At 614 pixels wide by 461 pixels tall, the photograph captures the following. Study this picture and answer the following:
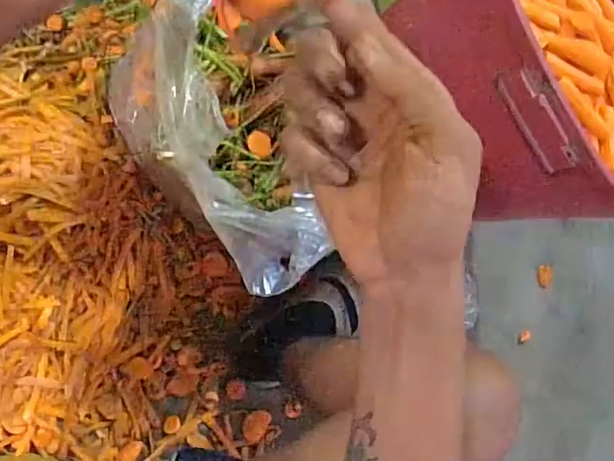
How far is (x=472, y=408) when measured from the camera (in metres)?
0.399

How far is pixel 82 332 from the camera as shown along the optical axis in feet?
2.435

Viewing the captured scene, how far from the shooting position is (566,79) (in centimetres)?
61.6

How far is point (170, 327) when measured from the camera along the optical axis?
31.97 inches

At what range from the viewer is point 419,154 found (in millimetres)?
252

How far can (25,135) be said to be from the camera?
676 mm

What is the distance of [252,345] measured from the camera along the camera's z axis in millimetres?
872

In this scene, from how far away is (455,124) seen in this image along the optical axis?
255 millimetres
